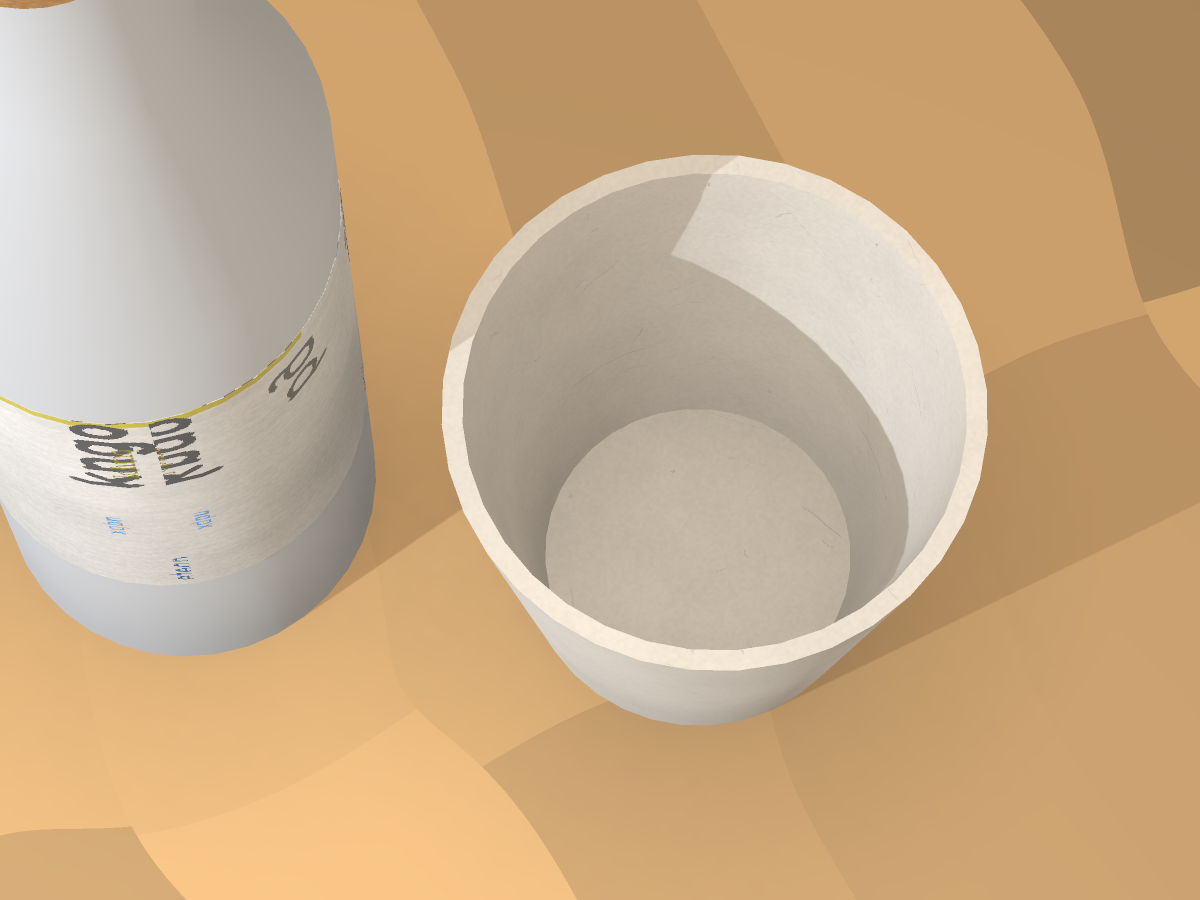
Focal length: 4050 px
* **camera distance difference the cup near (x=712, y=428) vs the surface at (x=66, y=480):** 90 millimeters
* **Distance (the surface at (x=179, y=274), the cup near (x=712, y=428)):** 167 millimeters
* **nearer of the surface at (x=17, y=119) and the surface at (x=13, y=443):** the surface at (x=17, y=119)
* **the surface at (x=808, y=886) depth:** 639 millimeters
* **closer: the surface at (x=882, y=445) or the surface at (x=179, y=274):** the surface at (x=179, y=274)
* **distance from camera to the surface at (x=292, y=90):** 518 millimeters
